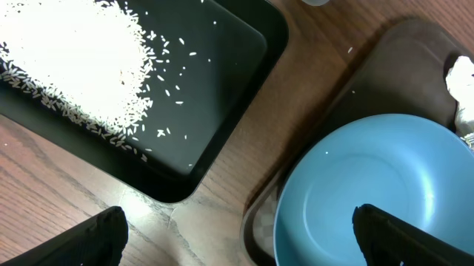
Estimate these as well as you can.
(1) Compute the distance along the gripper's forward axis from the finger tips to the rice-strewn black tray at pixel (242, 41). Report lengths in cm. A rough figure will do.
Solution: 17 cm
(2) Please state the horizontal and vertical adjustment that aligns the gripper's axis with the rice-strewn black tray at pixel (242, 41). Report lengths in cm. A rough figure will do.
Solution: right: 0 cm, up: 5 cm
